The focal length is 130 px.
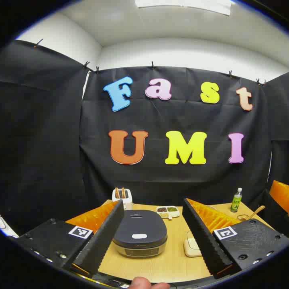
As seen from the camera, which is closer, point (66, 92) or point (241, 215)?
point (241, 215)

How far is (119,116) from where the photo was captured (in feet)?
3.354

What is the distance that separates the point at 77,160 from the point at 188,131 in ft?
3.089

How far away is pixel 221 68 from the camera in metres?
1.031

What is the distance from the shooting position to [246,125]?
2.679ft

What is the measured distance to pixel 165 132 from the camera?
98.0 centimetres

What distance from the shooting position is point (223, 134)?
2.965 feet

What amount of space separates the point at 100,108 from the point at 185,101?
2.339ft

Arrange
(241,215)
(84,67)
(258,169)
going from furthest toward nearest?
(84,67) > (258,169) > (241,215)

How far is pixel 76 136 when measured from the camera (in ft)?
3.114

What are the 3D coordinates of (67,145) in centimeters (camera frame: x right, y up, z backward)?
(-59.7, -0.7, -85.9)

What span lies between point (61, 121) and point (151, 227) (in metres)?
0.940

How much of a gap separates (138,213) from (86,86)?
4.016 ft

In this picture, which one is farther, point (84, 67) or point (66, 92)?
point (84, 67)

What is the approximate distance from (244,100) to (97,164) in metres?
1.421

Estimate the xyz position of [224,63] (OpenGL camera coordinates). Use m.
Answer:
(0.929, 1.137, -1.024)

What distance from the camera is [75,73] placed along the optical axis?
2.735ft

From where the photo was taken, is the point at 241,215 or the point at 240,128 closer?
the point at 241,215

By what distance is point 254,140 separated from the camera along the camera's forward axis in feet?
2.552

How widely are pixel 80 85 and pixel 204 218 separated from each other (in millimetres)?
1246

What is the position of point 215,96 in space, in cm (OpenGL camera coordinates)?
(59.8, 47.9, -90.3)

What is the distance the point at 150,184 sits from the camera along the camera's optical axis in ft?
3.129

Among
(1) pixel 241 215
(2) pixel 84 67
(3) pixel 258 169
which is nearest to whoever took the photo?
(1) pixel 241 215
